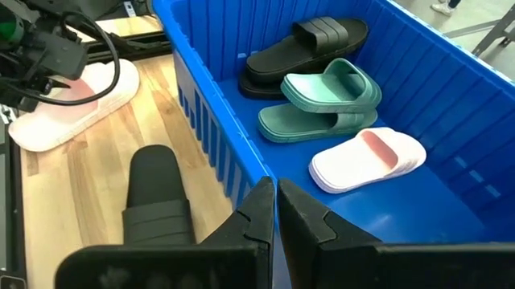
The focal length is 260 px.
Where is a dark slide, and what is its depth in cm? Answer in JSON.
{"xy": [158, 225], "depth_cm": 33.7}
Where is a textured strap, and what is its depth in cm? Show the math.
Location: (319, 33)
Endpoints: (298, 41), (346, 30)
Size in pixels = sqrt((346 - 298)**2 + (41 - 30)**2) = 49 px
True size ~ 9.8 cm
Distance from the camera = focal length * true size / size in pixels = 260 * 9.8 / 49 = 52.0 cm
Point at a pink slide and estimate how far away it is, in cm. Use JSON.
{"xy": [383, 153], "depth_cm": 46.8}
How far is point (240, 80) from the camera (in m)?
0.572
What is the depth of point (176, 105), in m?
0.542
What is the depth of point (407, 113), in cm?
53.6
